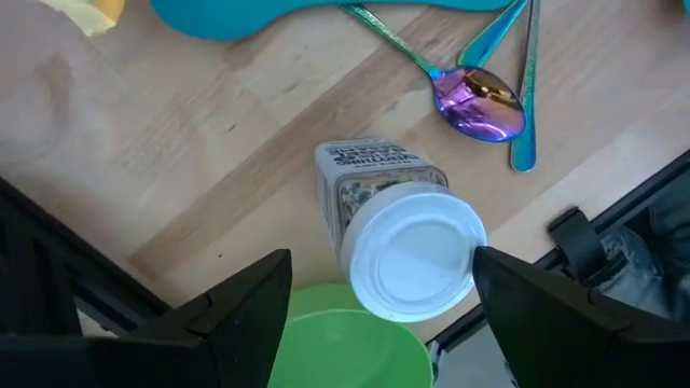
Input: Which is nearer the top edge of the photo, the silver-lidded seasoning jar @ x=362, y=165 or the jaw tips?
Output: the silver-lidded seasoning jar @ x=362, y=165
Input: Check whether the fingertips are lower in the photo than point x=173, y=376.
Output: no
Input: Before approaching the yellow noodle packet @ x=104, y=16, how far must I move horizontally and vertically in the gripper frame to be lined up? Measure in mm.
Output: 99 mm left and 74 mm up
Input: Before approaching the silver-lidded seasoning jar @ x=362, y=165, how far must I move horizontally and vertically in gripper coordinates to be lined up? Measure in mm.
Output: 4 mm left and 20 mm up
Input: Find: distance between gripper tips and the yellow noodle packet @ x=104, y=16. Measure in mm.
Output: 132 mm
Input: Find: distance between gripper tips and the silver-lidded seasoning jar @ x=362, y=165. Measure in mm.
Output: 42 mm
